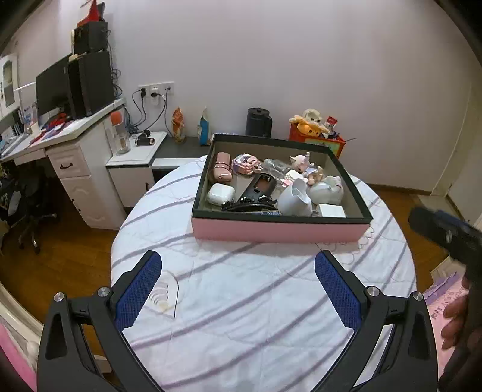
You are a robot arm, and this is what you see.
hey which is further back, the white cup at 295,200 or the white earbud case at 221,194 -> the white earbud case
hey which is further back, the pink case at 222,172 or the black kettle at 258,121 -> the black kettle
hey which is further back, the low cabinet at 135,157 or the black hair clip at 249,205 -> the low cabinet
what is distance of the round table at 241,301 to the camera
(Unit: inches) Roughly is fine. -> 8 in
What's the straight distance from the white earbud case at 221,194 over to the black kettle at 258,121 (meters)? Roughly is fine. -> 0.84 m
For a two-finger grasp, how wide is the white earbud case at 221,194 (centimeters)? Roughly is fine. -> 4 cm
